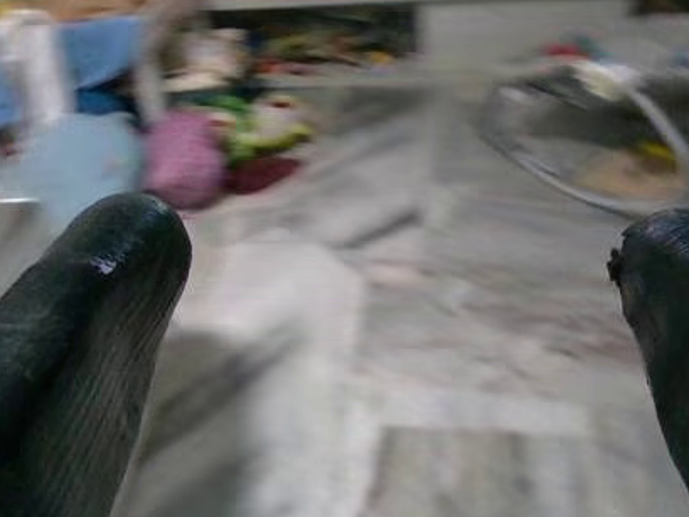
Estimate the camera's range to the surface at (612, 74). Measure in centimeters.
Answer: About 119.1 cm
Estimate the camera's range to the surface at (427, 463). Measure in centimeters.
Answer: About 95.1 cm
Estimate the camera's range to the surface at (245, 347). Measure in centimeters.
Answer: About 115.7 cm
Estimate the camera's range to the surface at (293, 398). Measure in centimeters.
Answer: About 106.2 cm
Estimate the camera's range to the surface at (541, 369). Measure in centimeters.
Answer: About 104.7 cm
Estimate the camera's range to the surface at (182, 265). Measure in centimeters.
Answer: About 10.3 cm
